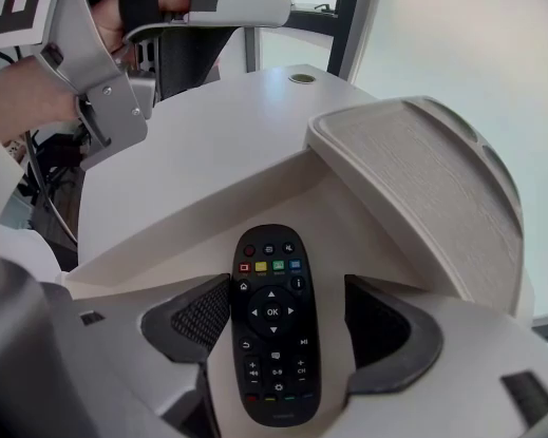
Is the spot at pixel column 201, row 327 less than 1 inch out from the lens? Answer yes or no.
No.

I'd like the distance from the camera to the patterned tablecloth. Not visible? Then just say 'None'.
None

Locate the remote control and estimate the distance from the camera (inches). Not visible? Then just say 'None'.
column 276, row 332, 3.8 inches

